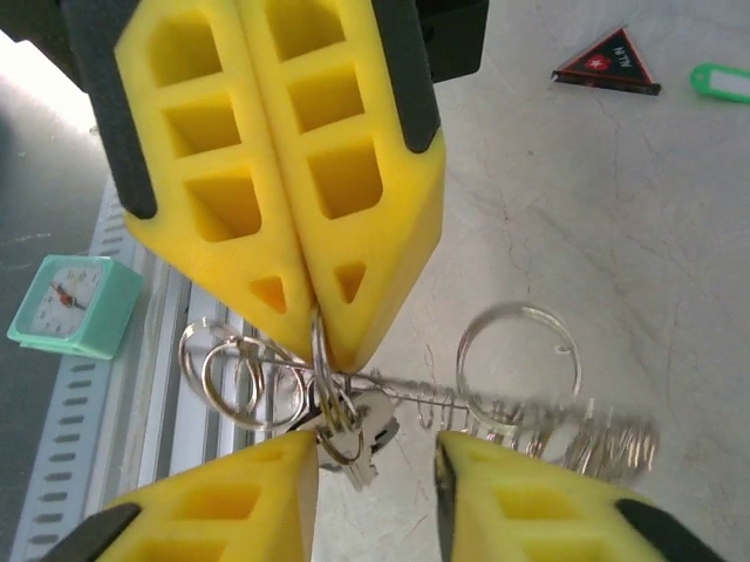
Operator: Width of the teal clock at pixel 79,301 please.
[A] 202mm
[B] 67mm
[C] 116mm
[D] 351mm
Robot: [B] 67mm
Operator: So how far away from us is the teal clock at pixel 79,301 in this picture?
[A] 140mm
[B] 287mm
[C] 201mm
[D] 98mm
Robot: [B] 287mm
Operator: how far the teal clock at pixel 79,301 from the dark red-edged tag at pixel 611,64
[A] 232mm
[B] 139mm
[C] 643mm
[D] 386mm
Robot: [D] 386mm
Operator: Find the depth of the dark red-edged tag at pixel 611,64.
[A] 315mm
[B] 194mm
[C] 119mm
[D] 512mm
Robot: [A] 315mm
